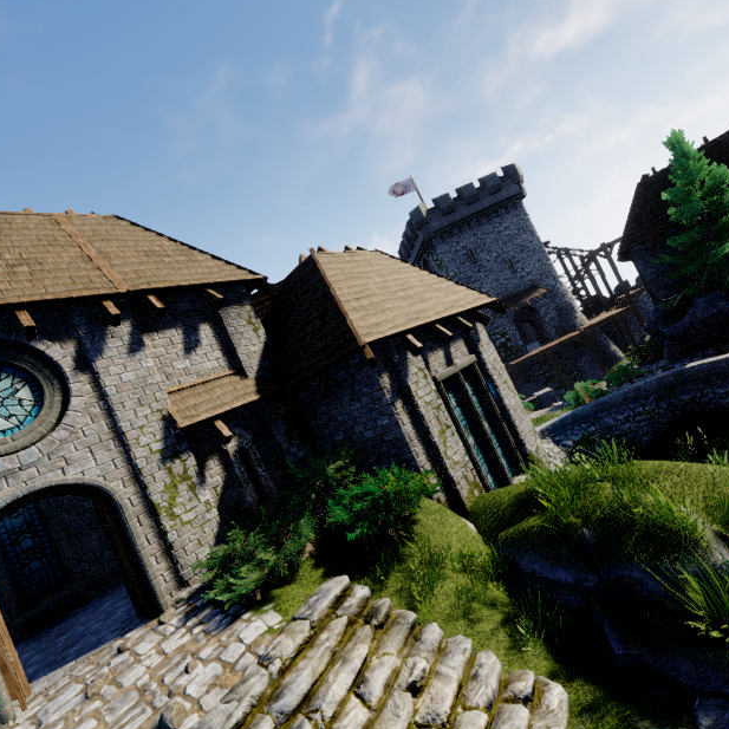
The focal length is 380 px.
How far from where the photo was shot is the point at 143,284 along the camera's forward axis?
322 inches

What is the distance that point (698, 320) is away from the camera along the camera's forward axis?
17492mm

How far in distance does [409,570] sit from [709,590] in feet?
12.6

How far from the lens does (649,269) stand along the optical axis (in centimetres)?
2127

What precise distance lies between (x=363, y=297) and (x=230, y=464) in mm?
4933

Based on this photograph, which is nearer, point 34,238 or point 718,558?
point 718,558

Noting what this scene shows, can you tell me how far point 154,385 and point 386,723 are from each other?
6794mm

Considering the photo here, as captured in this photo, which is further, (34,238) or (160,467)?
(34,238)

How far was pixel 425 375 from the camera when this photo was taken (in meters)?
8.99

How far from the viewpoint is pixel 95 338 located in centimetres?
736

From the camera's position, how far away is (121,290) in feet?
25.0

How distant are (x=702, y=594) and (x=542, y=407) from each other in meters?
21.1

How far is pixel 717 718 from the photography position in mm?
3691

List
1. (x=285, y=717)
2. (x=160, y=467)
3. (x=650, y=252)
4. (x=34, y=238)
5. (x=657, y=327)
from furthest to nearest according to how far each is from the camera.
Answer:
(x=650, y=252) → (x=657, y=327) → (x=34, y=238) → (x=160, y=467) → (x=285, y=717)

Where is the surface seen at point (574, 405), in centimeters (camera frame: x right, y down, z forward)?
(962, 189, 1722)

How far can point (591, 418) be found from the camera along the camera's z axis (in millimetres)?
15118

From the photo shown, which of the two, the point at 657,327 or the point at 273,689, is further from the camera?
the point at 657,327

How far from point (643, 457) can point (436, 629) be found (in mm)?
13065

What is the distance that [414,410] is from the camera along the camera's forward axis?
27.8 ft

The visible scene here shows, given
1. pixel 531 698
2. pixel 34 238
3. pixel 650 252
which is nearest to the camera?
pixel 531 698

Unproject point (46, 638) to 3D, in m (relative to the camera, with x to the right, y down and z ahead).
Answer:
(-7.03, 6.07, 8.42)

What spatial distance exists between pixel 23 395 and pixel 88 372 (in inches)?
39.0

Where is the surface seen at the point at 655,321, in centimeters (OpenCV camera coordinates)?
(1478, -216, 1912)
